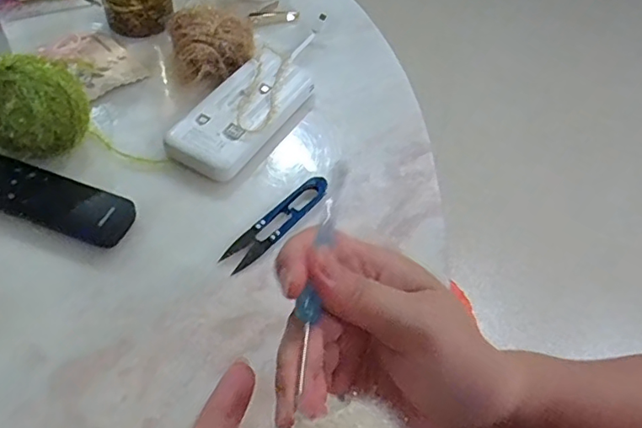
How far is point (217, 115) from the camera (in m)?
0.45
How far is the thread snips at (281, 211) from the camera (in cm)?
39.2
